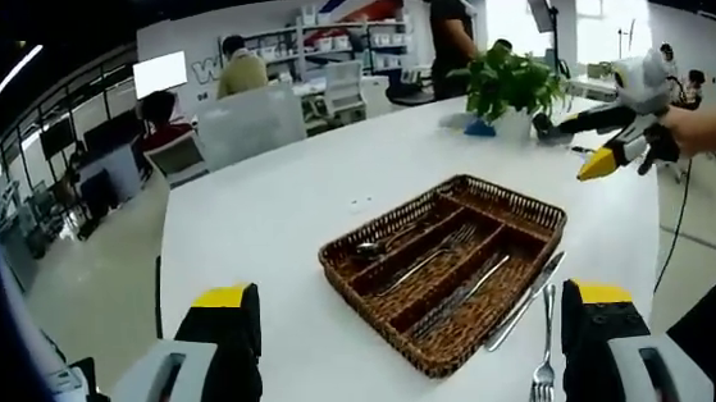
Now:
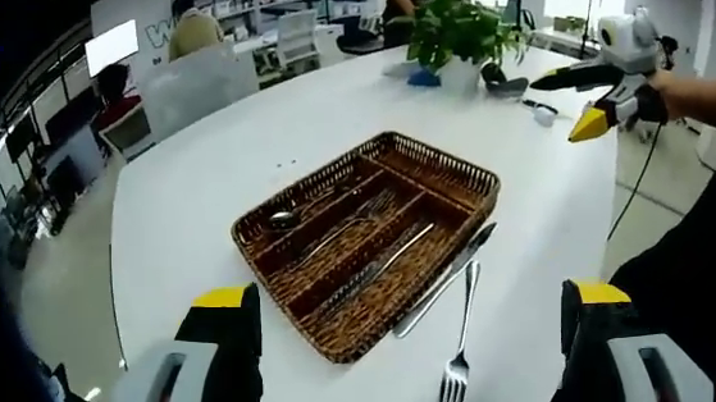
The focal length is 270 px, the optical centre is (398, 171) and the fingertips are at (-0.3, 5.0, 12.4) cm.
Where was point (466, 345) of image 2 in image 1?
[551, 354]
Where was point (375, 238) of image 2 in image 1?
[462, 267]
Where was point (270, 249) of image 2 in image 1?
[363, 273]
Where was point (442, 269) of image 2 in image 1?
[524, 291]
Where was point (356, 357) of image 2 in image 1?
[453, 369]
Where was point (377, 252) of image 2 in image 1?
[464, 279]
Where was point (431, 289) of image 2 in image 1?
[515, 309]
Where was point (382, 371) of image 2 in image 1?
[476, 380]
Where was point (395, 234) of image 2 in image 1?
[478, 264]
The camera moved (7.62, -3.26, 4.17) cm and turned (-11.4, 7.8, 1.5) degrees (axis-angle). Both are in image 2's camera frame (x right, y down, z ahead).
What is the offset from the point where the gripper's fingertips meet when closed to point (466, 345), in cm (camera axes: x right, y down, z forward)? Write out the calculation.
In image 1: (551, 354)
Lens distortion: too large to triangulate
Depth ≈ 25.1 cm
Right of the camera ≈ 7.6 cm
Down from the camera ≈ 19.6 cm
From the fingertips = (right, down, depth) − fingertips = (7.6, 19.6, 25.1) − (-0.3, 5.0, 12.4) = (7.9, 14.6, 12.7) cm
Is that point where the fingertips would close? no
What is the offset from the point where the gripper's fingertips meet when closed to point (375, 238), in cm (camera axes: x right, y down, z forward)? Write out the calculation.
In image 1: (462, 267)
Lens distortion: too large to triangulate
Depth ≈ 34.2 cm
Right of the camera ≈ -3.0 cm
Down from the camera ≈ 8.8 cm
From the fingertips = (right, down, depth) − fingertips = (-3.0, 8.8, 34.2) − (-0.3, 5.0, 12.4) = (-2.7, 3.8, 21.8) cm
Is that point where the fingertips would close? no
